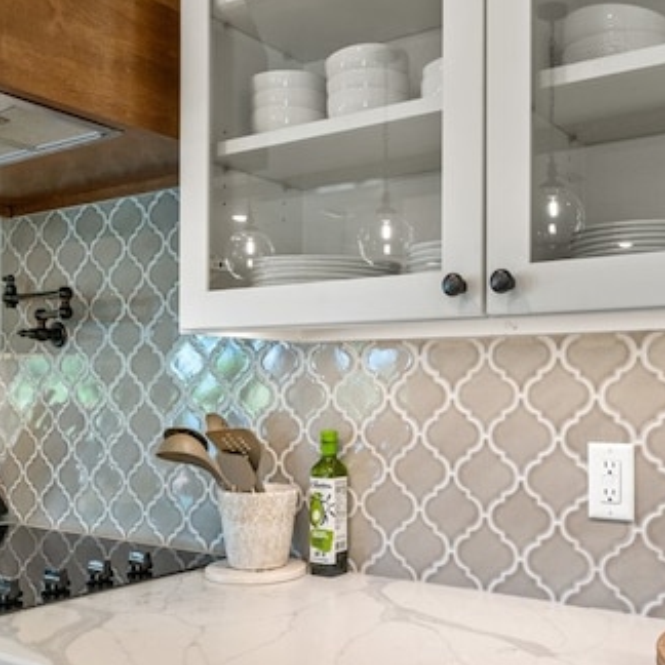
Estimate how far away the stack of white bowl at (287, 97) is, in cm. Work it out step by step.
Edges: (250, 101), (324, 101)
True size ≈ 12.1 cm
Size in pixels = 324 - 250 = 74 px
Focal length ≈ 820 px
Distance from the camera = focal length * true size / size in pixels = 820 * 12.1 / 74 = 134.1 cm
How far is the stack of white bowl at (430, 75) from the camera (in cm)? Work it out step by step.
Edges: (431, 60), (431, 97)
True size ≈ 5.2 cm
Size in pixels = 97 - 60 = 37 px
Distance from the camera = focal length * true size / size in pixels = 820 * 5.2 / 37 = 115.2 cm
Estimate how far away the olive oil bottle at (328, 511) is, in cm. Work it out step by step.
Edges: (329, 428), (328, 576)
True size ≈ 27.8 cm
Size in pixels = sqrt((329 - 328)^2 + (576 - 428)^2) = 148 px
Distance from the camera = focal length * true size / size in pixels = 820 * 27.8 / 148 = 154.0 cm
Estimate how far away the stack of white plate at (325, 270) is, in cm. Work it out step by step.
Edges: (251, 273), (399, 264)
True size ≈ 23.2 cm
Size in pixels = sqrt((399 - 251)^2 + (273 - 264)^2) = 148 px
Distance from the camera = focal length * true size / size in pixels = 820 * 23.2 / 148 = 128.5 cm
